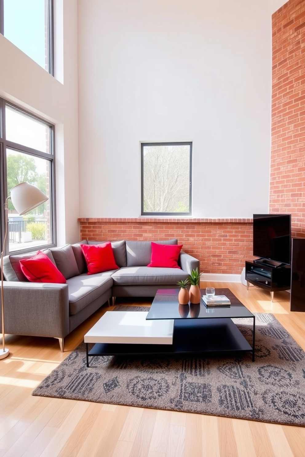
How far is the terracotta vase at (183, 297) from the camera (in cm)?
273.0
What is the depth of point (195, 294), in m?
2.764
